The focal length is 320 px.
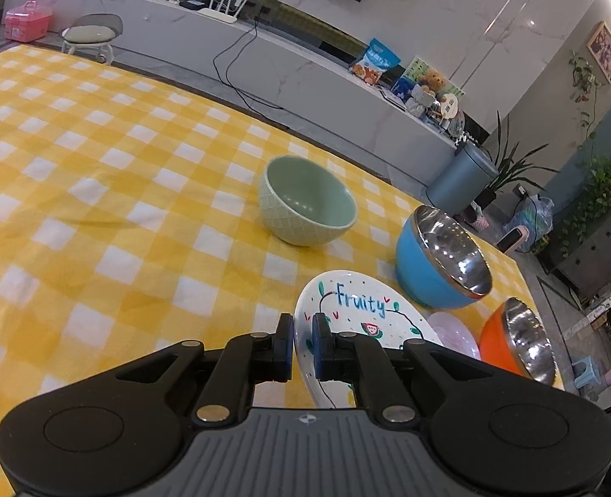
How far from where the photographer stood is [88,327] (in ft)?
0.536

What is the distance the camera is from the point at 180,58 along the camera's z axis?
4.205 feet

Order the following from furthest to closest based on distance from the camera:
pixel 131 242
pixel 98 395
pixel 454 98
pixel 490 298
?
1. pixel 454 98
2. pixel 490 298
3. pixel 131 242
4. pixel 98 395

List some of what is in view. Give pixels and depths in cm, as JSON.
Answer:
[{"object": "yellow checked cloth", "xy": [93, 174], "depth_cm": 23.5}, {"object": "green bowl", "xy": [307, 199], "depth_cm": 32.7}]

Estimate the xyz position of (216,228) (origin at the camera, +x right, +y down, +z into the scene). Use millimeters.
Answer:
(-79, -17, 270)

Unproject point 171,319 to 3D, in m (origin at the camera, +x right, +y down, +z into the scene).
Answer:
(-0.092, 0.048, 0.200)

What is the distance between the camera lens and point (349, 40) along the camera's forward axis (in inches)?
56.29

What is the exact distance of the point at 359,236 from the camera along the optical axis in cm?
36.8

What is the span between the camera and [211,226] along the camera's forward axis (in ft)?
0.884

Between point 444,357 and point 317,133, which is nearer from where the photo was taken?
point 444,357

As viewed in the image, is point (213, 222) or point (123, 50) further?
point (123, 50)

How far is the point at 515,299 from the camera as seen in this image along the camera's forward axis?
32.6 centimetres

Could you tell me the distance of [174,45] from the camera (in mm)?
1225

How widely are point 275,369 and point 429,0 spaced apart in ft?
6.093

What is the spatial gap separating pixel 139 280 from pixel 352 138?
155.9 cm

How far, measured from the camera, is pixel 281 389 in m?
0.205

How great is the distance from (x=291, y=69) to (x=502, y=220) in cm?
192.4

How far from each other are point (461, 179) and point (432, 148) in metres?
0.240
